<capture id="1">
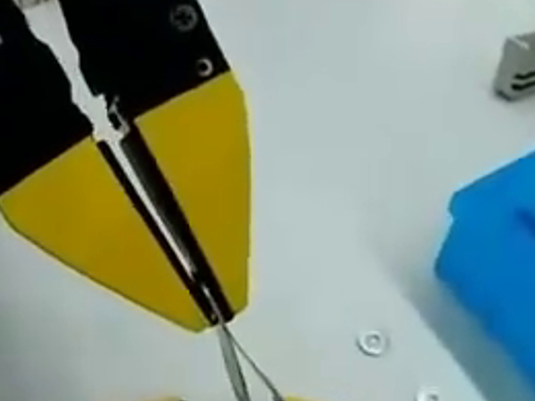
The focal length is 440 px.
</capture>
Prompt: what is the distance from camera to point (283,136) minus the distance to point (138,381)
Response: 14.5 cm

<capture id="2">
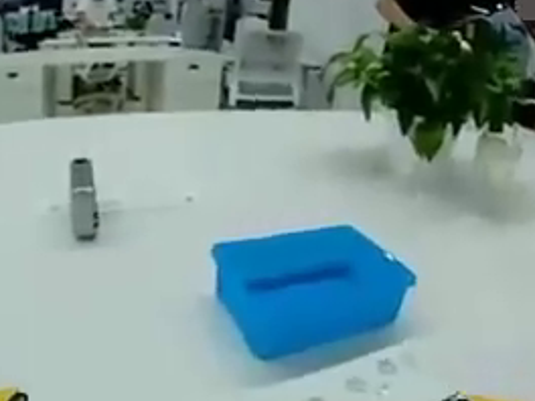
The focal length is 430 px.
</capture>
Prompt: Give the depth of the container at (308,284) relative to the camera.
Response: 45.2 cm

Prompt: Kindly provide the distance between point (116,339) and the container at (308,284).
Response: 20.8 cm

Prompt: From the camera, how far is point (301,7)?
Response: 355.4 cm

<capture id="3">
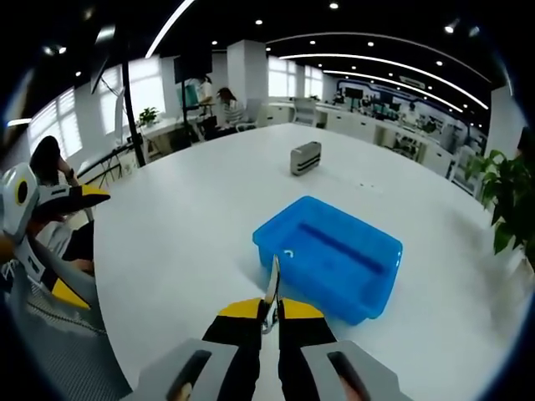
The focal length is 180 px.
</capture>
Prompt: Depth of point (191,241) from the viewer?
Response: 26.4 cm

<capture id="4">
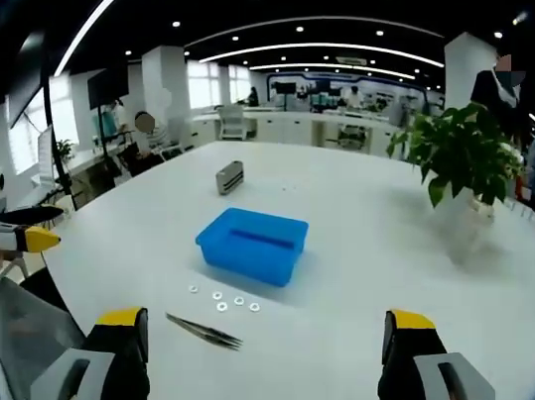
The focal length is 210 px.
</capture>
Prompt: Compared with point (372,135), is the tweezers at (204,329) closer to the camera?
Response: Yes

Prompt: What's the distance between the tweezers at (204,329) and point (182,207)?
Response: 37.0 cm

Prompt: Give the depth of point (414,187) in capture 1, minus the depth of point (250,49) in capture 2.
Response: -250.5 cm

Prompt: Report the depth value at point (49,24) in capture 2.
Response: 447.8 cm

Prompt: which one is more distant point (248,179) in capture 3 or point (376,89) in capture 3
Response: Point (376,89) in capture 3

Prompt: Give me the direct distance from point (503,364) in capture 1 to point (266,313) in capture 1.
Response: 13.2 cm

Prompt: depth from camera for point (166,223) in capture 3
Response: 29.8 cm

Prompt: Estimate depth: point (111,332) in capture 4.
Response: 6.1 cm

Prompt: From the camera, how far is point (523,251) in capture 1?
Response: 25.2 cm

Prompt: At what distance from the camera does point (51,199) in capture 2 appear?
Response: 58.0 cm

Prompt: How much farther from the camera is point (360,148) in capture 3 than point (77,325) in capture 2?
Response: 33.2 cm

